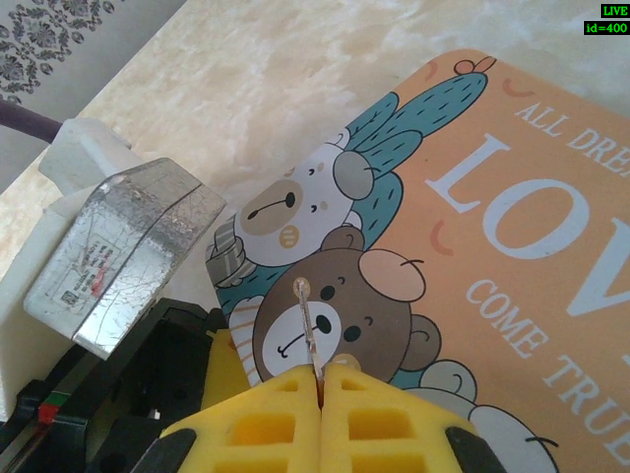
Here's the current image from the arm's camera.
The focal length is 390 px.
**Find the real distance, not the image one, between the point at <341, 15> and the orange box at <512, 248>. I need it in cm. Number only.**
30.0

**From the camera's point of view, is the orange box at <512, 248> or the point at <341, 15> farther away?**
point at <341, 15>

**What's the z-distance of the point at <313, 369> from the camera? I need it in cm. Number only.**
8.8

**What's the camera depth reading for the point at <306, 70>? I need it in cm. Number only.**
31.3

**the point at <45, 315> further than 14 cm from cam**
no

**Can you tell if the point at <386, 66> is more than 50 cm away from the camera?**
no

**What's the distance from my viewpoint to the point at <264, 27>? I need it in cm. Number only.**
38.2

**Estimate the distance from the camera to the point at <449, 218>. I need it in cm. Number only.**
11.6

